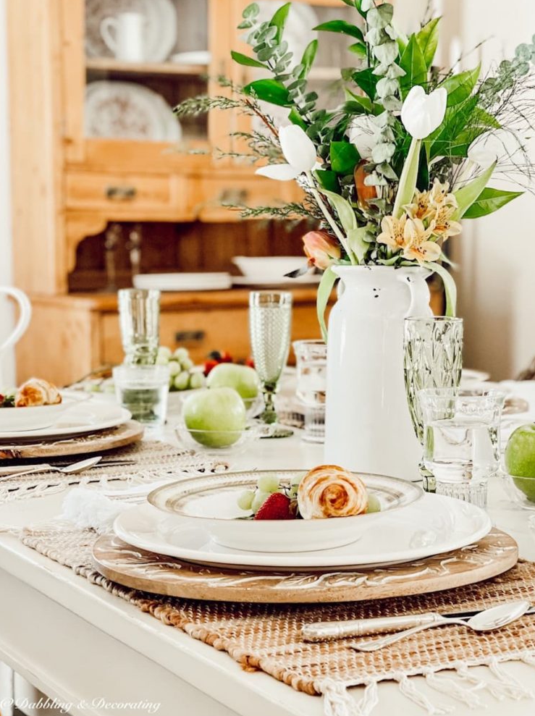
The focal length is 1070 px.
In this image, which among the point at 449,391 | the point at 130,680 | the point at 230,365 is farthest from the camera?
the point at 230,365

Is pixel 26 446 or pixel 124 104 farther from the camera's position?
pixel 124 104

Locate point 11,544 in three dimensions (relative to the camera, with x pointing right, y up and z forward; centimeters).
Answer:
(-22, -16, 92)

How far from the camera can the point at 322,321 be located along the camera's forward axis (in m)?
1.23

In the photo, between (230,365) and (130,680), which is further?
(230,365)

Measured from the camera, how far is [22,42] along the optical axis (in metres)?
3.16

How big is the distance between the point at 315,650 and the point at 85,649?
216mm

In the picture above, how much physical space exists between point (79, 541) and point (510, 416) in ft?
2.77

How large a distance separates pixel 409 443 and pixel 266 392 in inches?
18.1

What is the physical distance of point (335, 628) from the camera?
66 centimetres

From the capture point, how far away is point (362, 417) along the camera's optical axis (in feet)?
3.80

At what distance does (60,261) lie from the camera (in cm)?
315

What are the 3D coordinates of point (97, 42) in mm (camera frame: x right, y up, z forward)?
(-507, 941, 3174)

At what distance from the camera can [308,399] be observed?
1.47 metres

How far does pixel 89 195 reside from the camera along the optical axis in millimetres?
3171

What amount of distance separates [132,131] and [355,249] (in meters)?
2.25

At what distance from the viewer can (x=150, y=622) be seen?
2.31 feet

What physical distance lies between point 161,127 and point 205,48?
29cm

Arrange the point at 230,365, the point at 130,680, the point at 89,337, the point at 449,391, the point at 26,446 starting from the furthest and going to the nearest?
the point at 89,337, the point at 230,365, the point at 26,446, the point at 449,391, the point at 130,680

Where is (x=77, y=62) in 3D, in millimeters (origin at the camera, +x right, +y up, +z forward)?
(-559, 867, 3124)

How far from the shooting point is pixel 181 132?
11.0 ft

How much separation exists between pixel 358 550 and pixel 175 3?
2.81 m
